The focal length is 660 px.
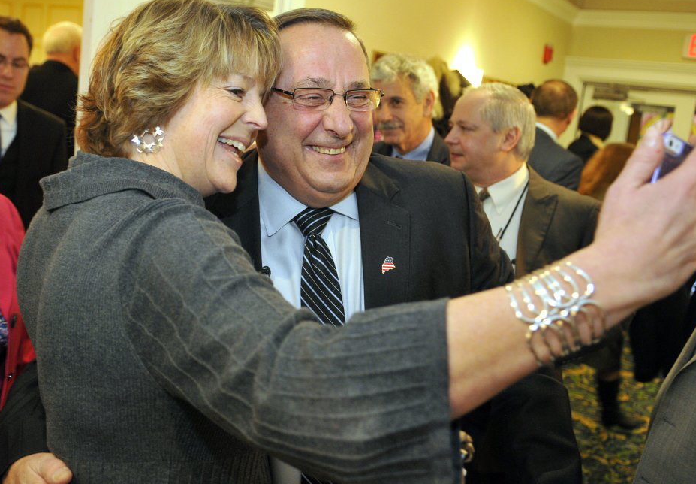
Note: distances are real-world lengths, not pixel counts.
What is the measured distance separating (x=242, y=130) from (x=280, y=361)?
63 centimetres

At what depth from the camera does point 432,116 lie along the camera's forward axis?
4.82 meters

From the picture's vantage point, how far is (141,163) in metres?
1.05

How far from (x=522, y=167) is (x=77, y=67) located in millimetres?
3847

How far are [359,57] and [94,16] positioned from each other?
2.07 metres

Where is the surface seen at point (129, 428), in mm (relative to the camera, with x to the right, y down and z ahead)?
(-320, 273, 969)

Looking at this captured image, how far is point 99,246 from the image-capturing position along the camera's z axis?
908mm

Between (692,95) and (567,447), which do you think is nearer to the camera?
(567,447)

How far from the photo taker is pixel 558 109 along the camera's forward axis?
4.83 metres

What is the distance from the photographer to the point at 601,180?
4016 mm

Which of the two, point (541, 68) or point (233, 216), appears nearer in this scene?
point (233, 216)

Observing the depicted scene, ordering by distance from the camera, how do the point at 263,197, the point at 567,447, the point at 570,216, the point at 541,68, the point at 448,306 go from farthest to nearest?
the point at 541,68, the point at 570,216, the point at 263,197, the point at 567,447, the point at 448,306

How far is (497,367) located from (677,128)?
7110 mm

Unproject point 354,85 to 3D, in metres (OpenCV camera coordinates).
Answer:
(0.02, -0.41, 1.71)

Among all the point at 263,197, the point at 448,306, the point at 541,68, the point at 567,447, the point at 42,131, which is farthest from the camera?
the point at 541,68

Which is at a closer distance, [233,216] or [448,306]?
[448,306]

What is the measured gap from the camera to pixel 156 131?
114 centimetres

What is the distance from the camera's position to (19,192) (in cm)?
367

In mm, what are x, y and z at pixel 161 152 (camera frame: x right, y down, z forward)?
(-320, -154, 1133)

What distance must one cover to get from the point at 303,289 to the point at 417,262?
12.1 inches

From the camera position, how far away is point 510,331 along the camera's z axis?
70 cm

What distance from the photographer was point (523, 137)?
134 inches

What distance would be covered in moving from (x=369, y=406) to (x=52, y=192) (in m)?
0.67
